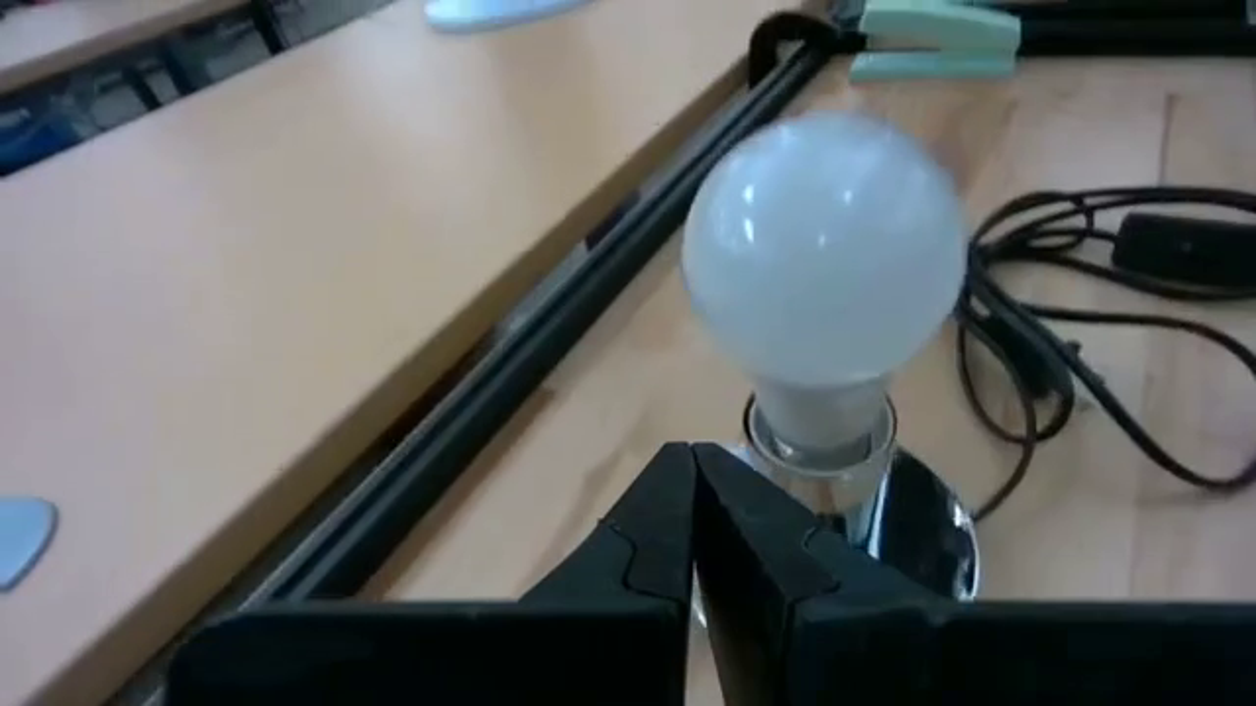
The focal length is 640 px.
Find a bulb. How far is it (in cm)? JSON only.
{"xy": [827, 232], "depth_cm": 11.4}
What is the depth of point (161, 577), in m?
0.26
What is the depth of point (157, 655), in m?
0.25
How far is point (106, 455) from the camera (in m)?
0.32
